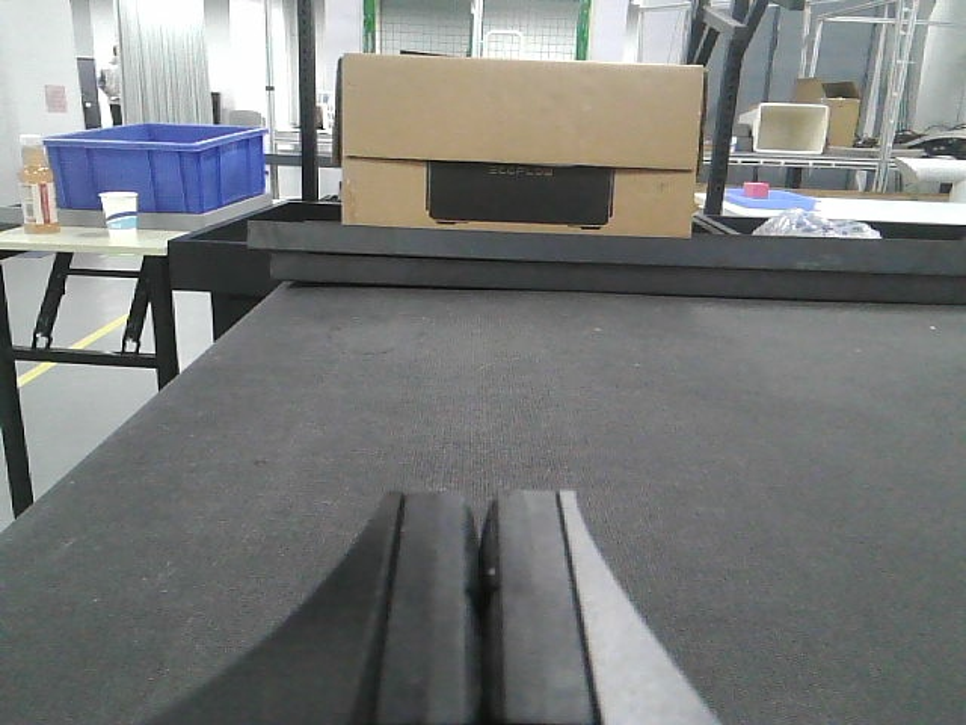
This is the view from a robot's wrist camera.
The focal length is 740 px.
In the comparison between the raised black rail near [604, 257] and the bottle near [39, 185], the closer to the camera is the raised black rail.
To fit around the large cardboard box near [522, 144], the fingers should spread 0.21 meters.
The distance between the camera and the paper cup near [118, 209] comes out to 1.37 meters.
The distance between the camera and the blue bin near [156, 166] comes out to 1.43 meters.
